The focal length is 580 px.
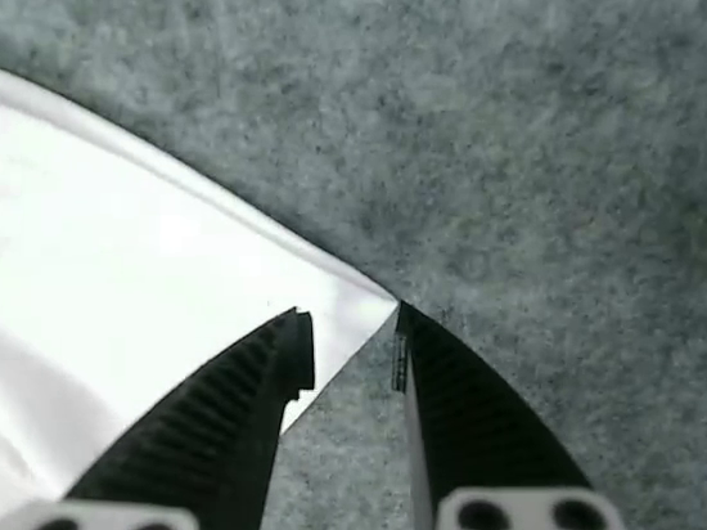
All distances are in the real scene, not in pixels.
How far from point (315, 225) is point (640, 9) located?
74mm

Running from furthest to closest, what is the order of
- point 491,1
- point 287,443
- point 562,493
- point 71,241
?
point 287,443 → point 71,241 → point 491,1 → point 562,493

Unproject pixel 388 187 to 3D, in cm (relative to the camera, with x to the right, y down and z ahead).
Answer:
(0.7, -1.6, 12.3)

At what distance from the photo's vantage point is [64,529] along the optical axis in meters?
0.074

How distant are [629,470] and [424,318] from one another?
8.2cm

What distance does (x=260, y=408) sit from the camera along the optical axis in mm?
102

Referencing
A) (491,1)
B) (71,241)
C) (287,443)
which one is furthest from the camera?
(287,443)

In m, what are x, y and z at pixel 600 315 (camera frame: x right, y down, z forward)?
(0.057, 0.012, 0.137)

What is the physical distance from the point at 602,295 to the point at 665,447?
55mm

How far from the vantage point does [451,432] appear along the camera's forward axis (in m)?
0.094

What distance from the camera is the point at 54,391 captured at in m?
0.159

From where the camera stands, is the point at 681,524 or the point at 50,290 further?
the point at 681,524

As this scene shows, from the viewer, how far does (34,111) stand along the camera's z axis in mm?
119

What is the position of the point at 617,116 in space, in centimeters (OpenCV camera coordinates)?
(5.1, -2.9, 11.2)

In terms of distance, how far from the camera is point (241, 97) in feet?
0.378

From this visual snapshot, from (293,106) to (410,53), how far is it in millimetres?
25

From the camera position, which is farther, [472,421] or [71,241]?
[71,241]

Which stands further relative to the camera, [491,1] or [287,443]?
[287,443]

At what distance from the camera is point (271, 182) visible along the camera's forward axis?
0.124 m

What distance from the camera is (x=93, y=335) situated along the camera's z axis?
14.8cm

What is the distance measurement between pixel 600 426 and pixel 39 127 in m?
0.152

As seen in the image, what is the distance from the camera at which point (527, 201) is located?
122 mm

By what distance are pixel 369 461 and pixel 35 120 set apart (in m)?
0.120
